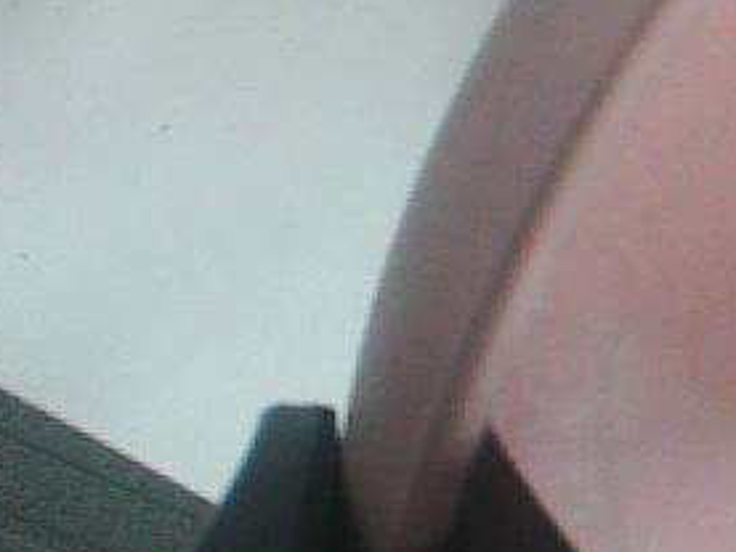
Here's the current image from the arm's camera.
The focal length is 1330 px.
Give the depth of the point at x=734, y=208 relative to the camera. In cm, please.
10.9 cm
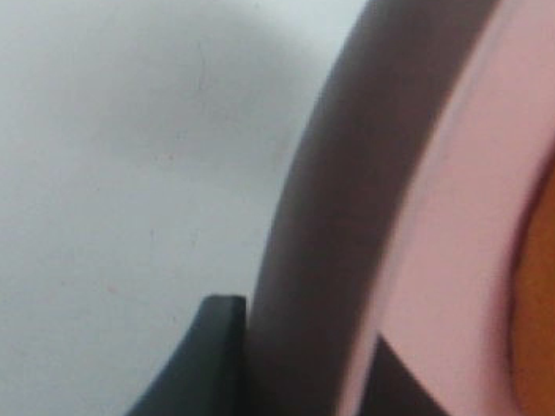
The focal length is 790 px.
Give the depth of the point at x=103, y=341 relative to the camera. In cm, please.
34.0 cm
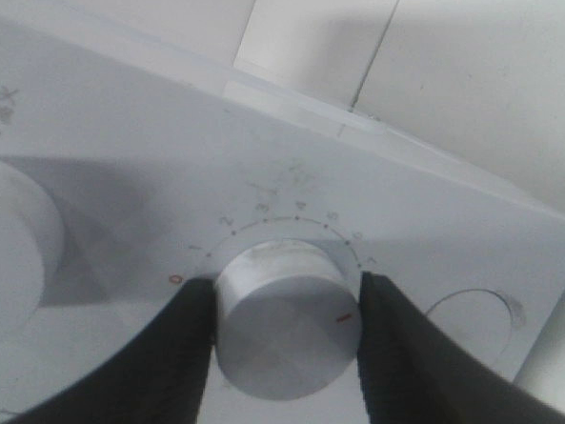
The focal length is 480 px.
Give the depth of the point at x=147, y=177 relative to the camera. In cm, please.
11.1 cm
